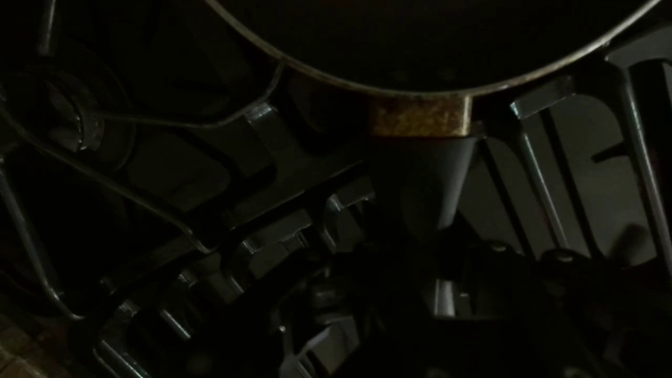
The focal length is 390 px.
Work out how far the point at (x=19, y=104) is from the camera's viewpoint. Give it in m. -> 0.201 m
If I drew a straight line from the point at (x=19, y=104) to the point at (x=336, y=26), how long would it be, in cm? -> 17.6 cm
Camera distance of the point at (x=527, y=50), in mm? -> 136 mm
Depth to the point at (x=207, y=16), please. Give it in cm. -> 20.2 cm
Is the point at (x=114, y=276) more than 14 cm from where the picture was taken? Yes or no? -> yes
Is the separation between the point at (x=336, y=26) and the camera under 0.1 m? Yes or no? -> no
